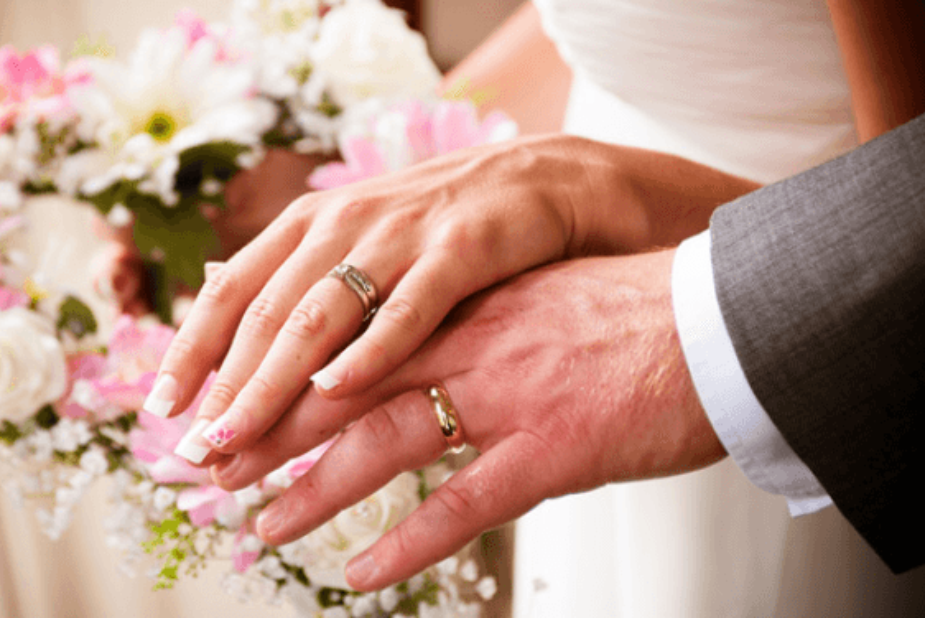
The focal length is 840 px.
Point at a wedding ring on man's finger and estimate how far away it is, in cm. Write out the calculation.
Pixel: (446, 416)
Edge pixels: (433, 384), (460, 450)
Size in the image = √((460 - 433)² + (450 - 384)²) = 71 px
True size ≈ 2.3 cm
Distance from the camera = focal length × true size / size in the image = 840 × 2.3 / 71 = 27.2 cm
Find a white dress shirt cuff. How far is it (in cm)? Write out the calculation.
Pixel: (734, 386)
Edge pixels: (675, 254), (794, 515)
Size in the image = √((794 - 675)² + (515 - 254)²) = 287 px
True size ≈ 8.4 cm
Distance from the camera = focal length × true size / size in the image = 840 × 8.4 / 287 = 24.6 cm
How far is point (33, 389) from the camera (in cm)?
32.1
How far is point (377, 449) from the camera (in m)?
0.270
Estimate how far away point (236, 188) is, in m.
0.390
